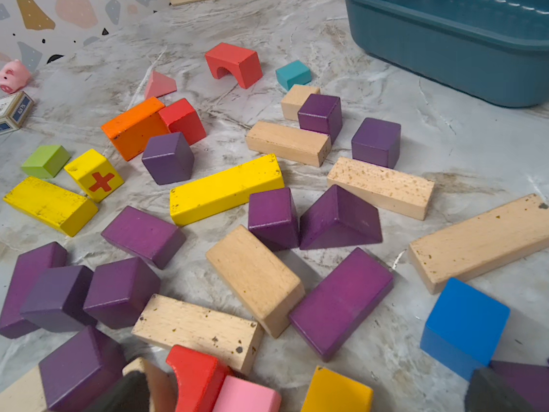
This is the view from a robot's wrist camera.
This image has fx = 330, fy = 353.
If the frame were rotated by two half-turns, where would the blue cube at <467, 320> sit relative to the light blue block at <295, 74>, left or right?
right
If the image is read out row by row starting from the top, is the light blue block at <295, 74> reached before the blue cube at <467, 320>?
yes
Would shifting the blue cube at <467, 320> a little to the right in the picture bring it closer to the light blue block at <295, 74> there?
no
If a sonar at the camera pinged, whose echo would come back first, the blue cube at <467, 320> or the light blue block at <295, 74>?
the blue cube
